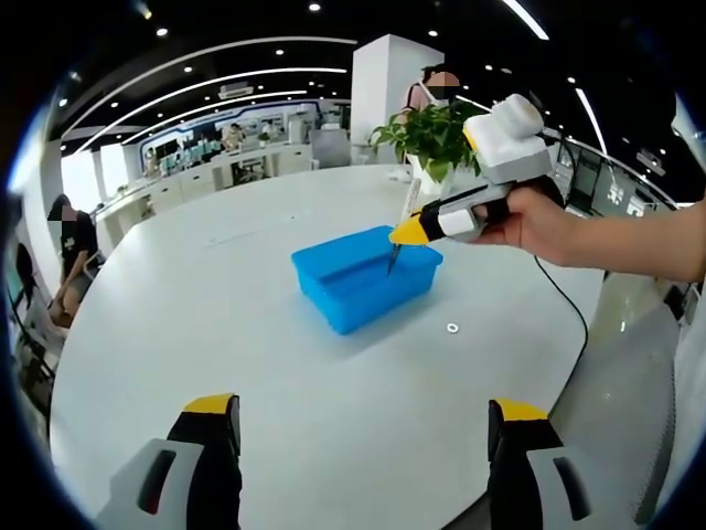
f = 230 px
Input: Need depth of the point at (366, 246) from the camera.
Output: 360 millimetres.
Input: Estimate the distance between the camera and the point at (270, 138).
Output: 3743 millimetres.
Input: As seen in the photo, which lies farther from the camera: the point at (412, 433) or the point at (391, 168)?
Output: The point at (391, 168).
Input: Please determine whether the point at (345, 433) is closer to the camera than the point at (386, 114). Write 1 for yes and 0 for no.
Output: 1
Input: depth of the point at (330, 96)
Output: 4213 millimetres.
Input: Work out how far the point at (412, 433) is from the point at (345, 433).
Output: 59 millimetres.
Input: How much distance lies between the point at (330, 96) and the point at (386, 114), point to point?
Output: 3331 millimetres.
